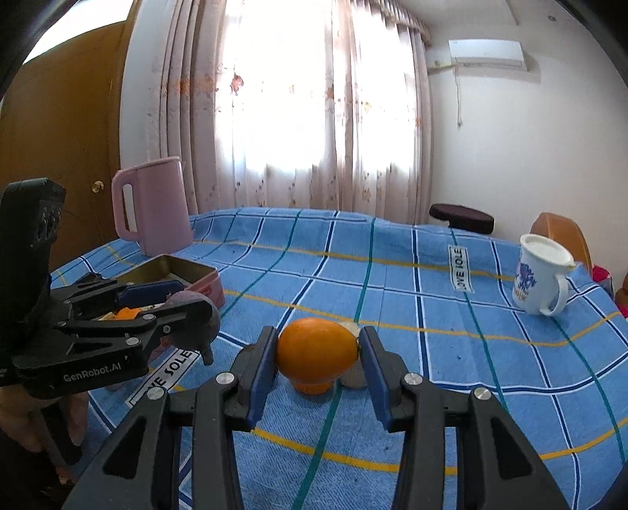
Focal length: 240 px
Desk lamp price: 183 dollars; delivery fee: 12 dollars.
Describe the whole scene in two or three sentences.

A table with a blue checked cloth fills much of a room, with a pink jug, a shallow pinkish container, an orange fruit and a white mug on it. Black grippers reach in from the bottom and the left, and a hand is partly visible at the left edge. Behind the table are a bright curtained window, a brown door and a white air conditioner high on the wall.

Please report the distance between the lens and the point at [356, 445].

Roughly 13.4 centimeters from the viewpoint.

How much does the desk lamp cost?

The desk lamp costs 183 dollars.

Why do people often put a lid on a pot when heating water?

A lid keeps the heat in, so the water boils faster.

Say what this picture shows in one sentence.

A black two-fingered gripper is reaching toward an orange, round fruit on a table covered with a blue checked cloth.

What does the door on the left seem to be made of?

Wood

